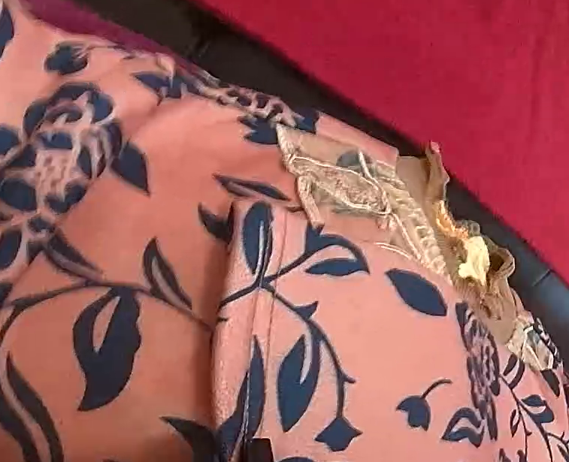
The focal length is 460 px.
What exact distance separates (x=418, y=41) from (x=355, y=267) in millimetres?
215

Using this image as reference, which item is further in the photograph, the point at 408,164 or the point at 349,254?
the point at 408,164

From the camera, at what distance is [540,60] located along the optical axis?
331mm

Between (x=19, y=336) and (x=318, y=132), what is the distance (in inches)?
6.93

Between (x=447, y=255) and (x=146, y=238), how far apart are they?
0.167 m

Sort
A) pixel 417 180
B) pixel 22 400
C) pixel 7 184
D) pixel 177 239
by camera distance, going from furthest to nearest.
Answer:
pixel 417 180, pixel 177 239, pixel 7 184, pixel 22 400

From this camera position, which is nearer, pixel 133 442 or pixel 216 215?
pixel 133 442

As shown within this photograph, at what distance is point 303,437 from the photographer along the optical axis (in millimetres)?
127

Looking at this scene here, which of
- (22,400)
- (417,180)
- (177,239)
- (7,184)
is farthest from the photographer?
(417,180)

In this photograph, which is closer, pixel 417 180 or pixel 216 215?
pixel 216 215

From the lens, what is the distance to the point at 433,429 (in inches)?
6.03

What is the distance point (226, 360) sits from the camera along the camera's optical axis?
128mm

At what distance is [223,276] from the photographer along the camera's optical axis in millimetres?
151

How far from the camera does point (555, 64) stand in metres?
0.336

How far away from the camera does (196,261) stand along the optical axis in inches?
5.93

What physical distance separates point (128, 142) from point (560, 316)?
447 millimetres

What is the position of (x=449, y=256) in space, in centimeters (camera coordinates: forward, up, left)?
(24.6, -1.1, -9.2)

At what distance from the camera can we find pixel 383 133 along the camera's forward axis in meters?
0.321

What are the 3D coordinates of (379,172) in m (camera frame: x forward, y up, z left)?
(0.243, 0.032, -0.051)

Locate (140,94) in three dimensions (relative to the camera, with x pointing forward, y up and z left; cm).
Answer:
(17.7, 5.8, 5.6)

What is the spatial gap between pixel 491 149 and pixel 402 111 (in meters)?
0.086

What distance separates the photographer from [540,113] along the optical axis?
345mm

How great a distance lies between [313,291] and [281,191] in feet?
0.180
